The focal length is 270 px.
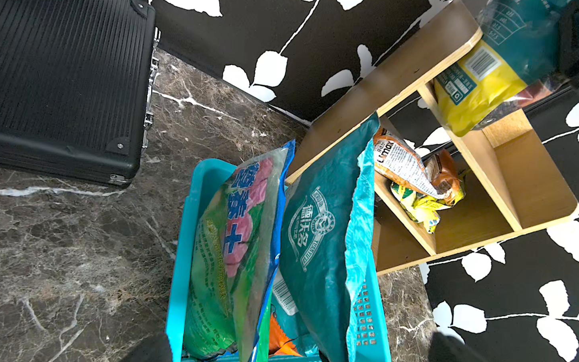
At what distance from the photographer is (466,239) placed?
0.498 metres

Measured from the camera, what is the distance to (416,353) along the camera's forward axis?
62.9cm

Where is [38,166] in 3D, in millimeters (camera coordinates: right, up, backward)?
(-269, 13, -303)

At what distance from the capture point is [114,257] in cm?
33.2

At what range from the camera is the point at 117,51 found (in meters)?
0.382

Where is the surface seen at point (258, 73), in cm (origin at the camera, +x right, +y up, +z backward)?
(-6.6, 22.2, -61.3)

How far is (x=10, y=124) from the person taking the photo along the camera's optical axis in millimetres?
275

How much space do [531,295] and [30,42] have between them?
1078 millimetres

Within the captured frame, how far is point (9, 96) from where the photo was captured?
0.283m

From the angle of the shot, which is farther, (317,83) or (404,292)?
(404,292)

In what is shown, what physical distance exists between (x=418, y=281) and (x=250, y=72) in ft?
2.373

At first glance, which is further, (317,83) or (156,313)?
(317,83)

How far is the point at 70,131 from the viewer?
304 millimetres

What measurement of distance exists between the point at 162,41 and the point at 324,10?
0.308 m

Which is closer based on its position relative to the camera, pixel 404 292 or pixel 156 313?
pixel 156 313

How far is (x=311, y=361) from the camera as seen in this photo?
420 millimetres

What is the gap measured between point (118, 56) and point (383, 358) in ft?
1.844

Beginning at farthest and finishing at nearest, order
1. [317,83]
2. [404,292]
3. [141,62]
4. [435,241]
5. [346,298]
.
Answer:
[404,292] → [317,83] → [435,241] → [141,62] → [346,298]

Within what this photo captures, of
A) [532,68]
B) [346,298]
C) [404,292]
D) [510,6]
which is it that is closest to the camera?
[346,298]

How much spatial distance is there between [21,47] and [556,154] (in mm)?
1083

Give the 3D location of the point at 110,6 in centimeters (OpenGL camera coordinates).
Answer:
(-25.3, 23.0, -40.6)

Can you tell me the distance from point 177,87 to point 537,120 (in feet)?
3.114

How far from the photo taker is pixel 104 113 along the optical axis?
0.336 metres
